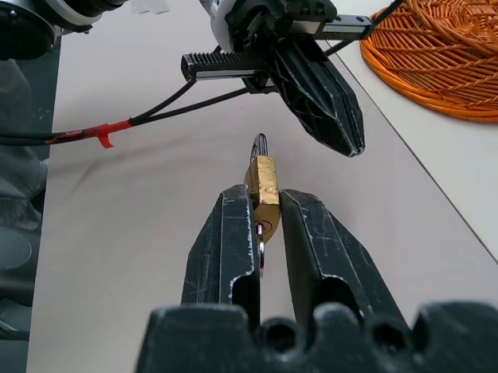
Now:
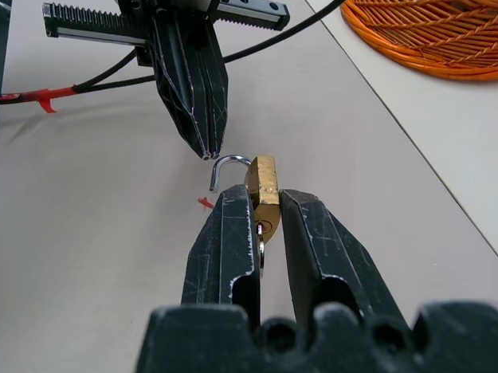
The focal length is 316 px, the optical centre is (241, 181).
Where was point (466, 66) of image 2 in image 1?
[485, 108]
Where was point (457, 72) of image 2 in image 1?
[476, 114]
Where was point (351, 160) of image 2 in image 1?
[376, 199]
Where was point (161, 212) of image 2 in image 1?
hidden
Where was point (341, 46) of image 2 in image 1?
[363, 87]
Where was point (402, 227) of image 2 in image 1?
[428, 266]
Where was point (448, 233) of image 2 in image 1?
[473, 273]
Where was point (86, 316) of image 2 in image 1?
[132, 346]
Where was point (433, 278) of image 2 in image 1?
hidden
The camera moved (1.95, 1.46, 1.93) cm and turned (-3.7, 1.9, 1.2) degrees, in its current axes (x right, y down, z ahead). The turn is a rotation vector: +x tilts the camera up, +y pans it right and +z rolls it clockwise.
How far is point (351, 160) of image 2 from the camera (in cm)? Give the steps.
In image 1: (376, 199)
Lens distortion: small
With the camera's turn undone = (376, 199) rotated by (3.7, -1.9, -1.2) degrees = (364, 176)
Disparity in y = 176 - 160 = 16 px
Pixels from centre = 176 - 181 = -5 px
Depth = (focal length × move down - pixels from centre × move ahead) / disparity = (316 × 1.46 - (-5) × 1.93) / 16 = (461.36 - (-9.65)) / 16 = 471.01 / 16 = 29.4 cm
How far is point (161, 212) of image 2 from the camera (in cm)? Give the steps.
In image 1: hidden, so can't triangulate
Estimated depth ≈ 24.6 cm
